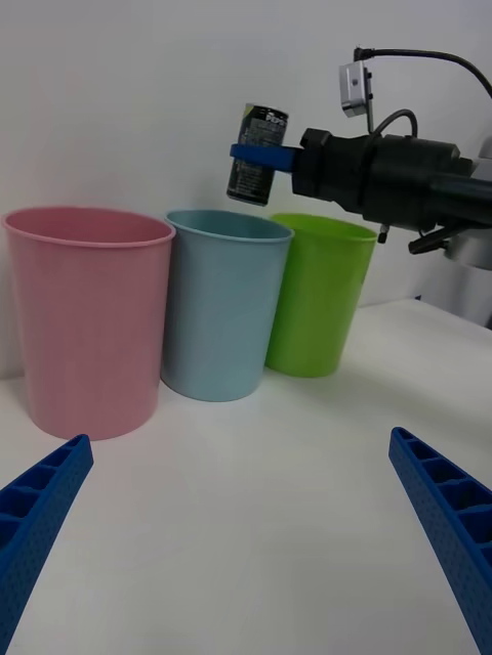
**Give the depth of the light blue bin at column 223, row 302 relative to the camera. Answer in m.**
around 0.447 metres

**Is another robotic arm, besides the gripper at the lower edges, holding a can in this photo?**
Yes, another robotic arm is holding a can.

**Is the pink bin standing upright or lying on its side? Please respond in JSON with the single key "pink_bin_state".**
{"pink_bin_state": "upright"}

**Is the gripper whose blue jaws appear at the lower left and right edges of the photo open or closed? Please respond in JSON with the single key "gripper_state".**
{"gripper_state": "open"}

